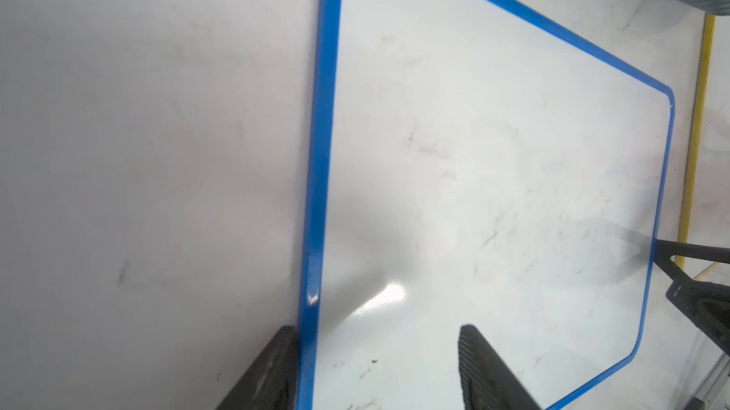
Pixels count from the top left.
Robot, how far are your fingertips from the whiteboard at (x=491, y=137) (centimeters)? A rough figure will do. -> approx. 9 centimeters
